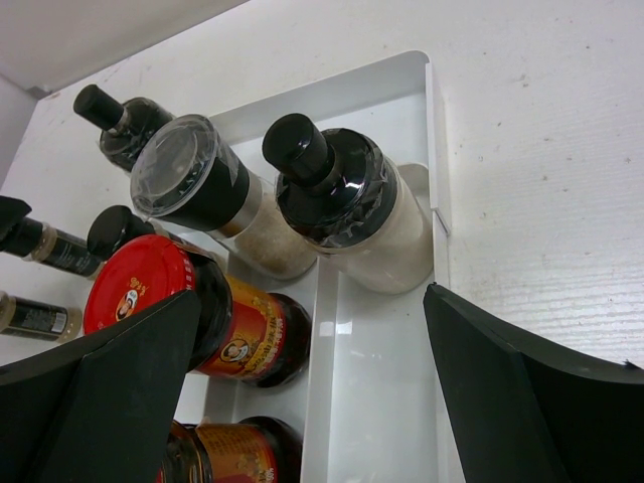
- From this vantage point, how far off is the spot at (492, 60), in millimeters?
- That's 307 mm.
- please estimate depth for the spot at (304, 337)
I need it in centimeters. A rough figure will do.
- The camera is 26 cm from the spot at (304, 337).
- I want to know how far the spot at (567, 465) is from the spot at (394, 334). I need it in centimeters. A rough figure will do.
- Approximately 20 cm.
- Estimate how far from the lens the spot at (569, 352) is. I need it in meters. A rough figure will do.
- Its depth is about 0.08 m.
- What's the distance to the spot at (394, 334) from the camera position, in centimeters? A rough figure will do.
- That's 26 cm.
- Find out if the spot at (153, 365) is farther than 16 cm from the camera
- No.
